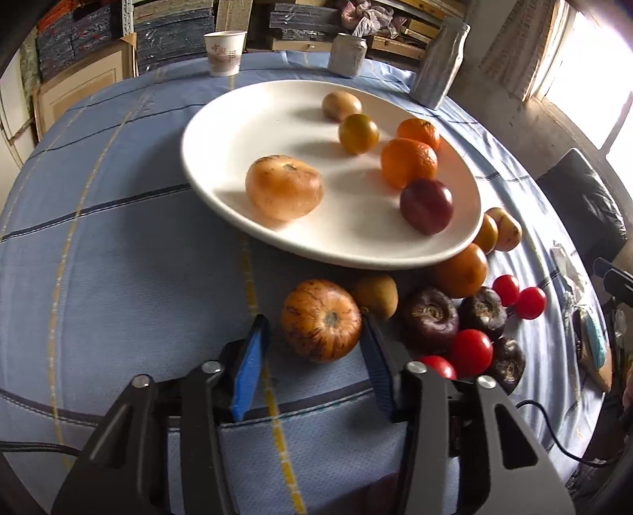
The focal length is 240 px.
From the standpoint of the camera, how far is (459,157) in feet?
0.654

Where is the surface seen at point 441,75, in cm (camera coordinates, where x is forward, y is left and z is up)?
(30.7, -23.8, 34.5)

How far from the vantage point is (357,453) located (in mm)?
98

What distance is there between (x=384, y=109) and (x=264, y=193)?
0.220m

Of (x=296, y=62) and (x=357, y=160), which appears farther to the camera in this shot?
(x=296, y=62)

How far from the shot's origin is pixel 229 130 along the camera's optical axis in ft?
0.599

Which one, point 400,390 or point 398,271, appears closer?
point 400,390

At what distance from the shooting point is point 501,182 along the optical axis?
10.08 inches

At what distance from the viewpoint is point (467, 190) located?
0.178 meters

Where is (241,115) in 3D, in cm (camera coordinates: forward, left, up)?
(19.7, 7.0, 14.0)

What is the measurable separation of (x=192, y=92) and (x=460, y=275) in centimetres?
39.3

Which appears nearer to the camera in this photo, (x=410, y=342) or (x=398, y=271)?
(x=410, y=342)

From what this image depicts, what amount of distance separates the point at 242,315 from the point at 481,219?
17.6 centimetres

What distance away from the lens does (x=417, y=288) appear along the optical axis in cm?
13.5

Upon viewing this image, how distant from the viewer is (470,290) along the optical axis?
132 mm

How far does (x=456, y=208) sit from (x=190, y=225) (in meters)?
0.204

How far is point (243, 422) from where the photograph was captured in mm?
99

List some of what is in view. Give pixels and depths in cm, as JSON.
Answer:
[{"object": "white plate", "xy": [222, 131], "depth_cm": 17.7}]
